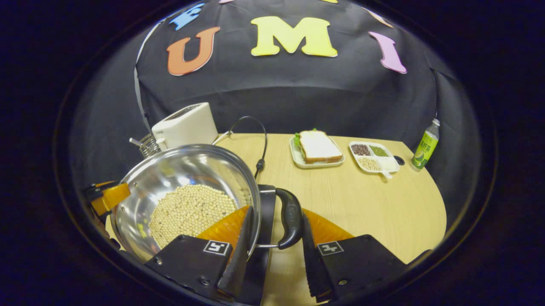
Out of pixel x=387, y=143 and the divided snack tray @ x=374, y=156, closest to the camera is the divided snack tray @ x=374, y=156.
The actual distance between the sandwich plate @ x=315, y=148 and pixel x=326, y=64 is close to 16.6 in.
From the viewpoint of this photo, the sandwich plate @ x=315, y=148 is 14.4 in away.
